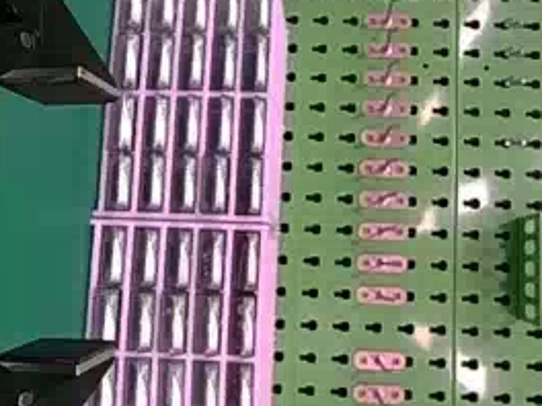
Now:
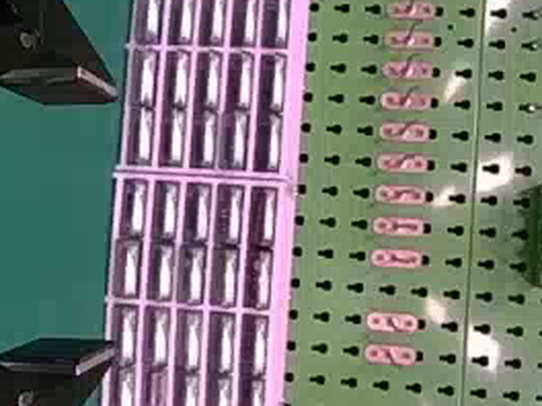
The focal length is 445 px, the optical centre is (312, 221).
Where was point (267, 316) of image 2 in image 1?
[252, 364]
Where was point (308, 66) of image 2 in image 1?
[288, 105]
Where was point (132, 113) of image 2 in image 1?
[110, 159]
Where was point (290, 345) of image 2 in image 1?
[276, 388]
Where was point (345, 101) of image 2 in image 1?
[325, 139]
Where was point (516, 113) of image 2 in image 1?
[493, 148]
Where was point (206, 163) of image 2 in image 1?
[186, 207]
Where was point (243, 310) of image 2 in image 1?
[227, 357]
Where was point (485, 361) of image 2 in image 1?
[474, 398]
